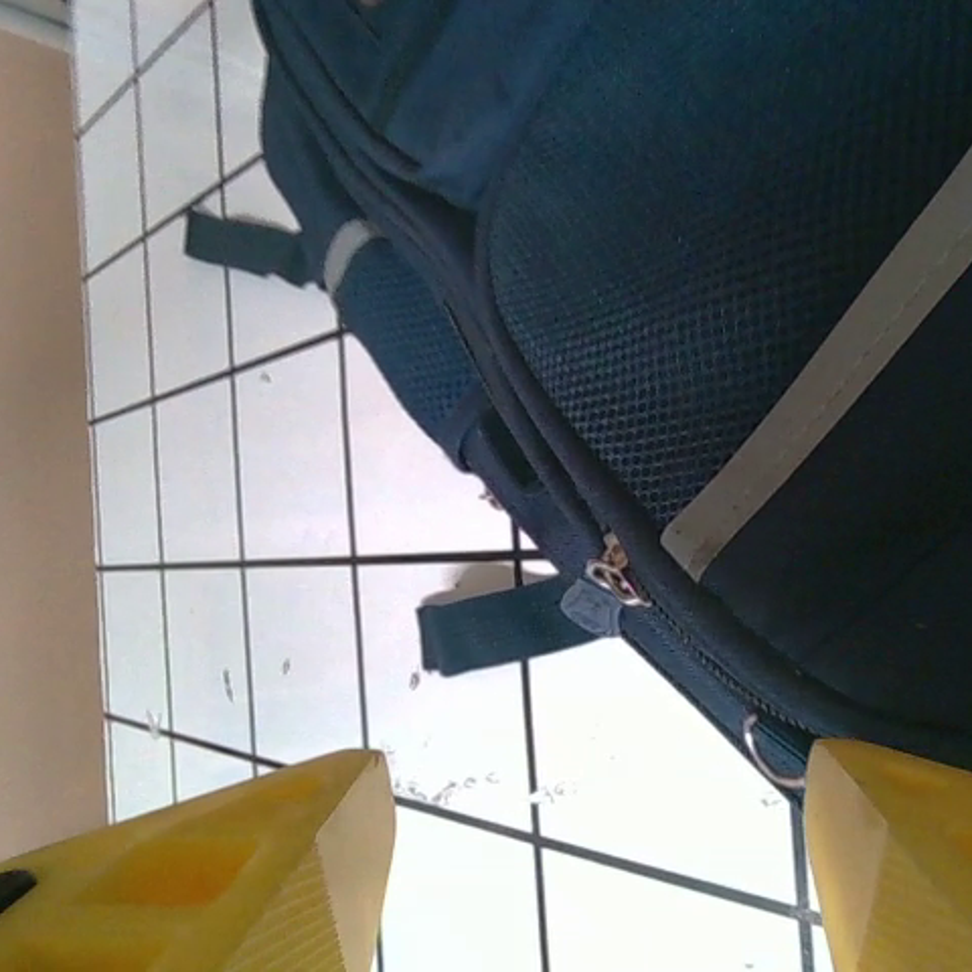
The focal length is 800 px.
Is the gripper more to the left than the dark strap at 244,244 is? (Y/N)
N

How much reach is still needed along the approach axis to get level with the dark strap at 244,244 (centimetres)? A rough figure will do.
34 cm

